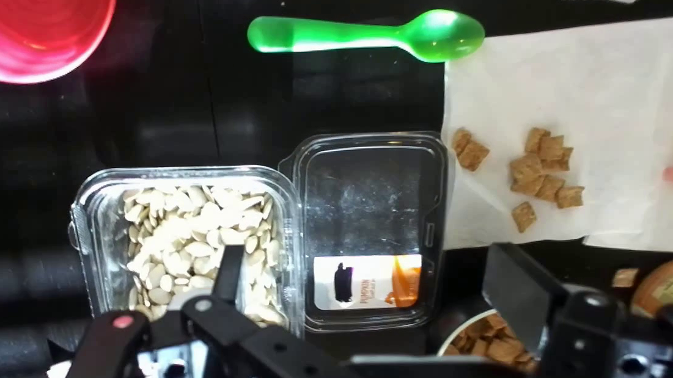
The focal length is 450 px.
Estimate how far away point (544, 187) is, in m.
0.357
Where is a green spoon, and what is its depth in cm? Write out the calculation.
Position in the image: (342, 35)
Edges: (247, 36), (485, 36)
Apparent size = 485 − 247 = 238 px
True size ≈ 16.1 cm
Distance = focal length × true size ÷ apparent size = 450 × 16.1 ÷ 238 = 30.4 cm
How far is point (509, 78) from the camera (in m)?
0.325
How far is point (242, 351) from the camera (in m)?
0.090
